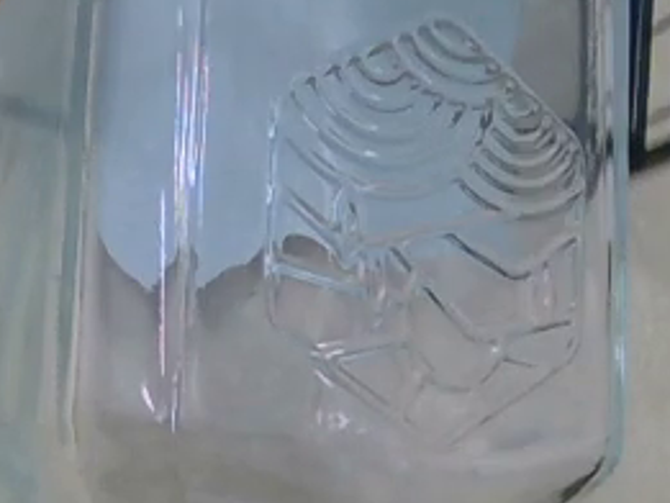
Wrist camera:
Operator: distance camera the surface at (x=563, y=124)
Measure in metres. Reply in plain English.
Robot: The surface at (x=563, y=124) has a depth from the camera of 0.117 metres.
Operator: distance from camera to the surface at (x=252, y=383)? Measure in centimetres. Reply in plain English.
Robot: The camera is separated from the surface at (x=252, y=383) by 11.7 centimetres.
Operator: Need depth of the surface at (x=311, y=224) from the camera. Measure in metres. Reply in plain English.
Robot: The distance between the lens and the surface at (x=311, y=224) is 0.116 metres.
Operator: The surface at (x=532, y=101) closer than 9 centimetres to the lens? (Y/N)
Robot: N
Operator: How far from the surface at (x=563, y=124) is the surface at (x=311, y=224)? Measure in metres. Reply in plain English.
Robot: Going straight from the surface at (x=311, y=224) to the surface at (x=563, y=124) covers 0.027 metres.
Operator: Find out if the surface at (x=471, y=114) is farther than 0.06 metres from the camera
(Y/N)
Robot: Y
